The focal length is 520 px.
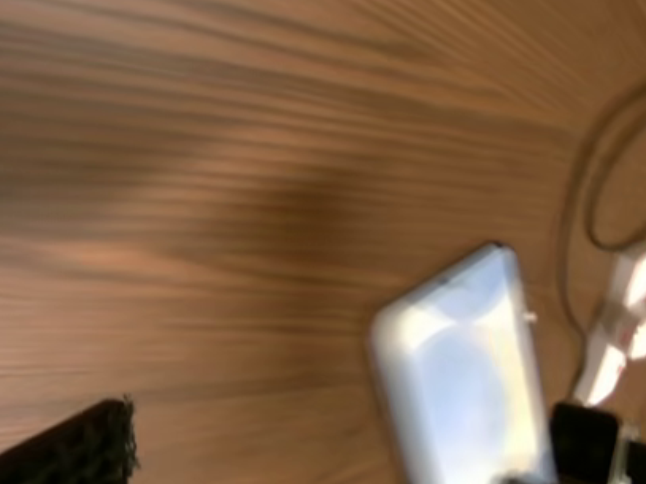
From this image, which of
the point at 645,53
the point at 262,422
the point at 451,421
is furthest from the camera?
the point at 645,53

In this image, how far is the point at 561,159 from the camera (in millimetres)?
360

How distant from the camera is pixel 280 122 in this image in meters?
0.231

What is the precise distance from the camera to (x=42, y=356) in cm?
22.1

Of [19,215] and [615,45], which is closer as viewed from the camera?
[19,215]

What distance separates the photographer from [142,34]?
18.9cm

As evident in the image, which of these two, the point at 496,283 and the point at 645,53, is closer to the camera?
the point at 496,283

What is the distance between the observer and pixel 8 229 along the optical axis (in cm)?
19.5

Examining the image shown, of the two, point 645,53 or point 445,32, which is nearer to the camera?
point 445,32

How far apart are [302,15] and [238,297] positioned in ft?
0.435

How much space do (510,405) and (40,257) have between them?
0.186 metres

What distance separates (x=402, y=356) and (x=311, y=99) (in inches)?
5.10

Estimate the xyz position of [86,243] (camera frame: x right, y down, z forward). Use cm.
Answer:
(-9.0, 0.1, 21.0)

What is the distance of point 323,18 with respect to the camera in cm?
22.1

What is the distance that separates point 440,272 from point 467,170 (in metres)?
0.071

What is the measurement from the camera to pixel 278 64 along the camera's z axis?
219mm

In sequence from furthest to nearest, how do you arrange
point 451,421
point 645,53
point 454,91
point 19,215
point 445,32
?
1. point 645,53
2. point 454,91
3. point 445,32
4. point 19,215
5. point 451,421

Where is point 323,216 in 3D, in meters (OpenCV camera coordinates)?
(0.001, -0.013, 0.266)

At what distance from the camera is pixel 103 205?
0.208 meters

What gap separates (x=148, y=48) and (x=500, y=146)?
0.215 m

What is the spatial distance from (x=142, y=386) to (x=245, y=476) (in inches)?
4.25

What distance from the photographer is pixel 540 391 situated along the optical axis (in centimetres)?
52.1

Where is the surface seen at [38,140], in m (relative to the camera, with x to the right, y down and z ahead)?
(-0.095, -0.034, 0.188)
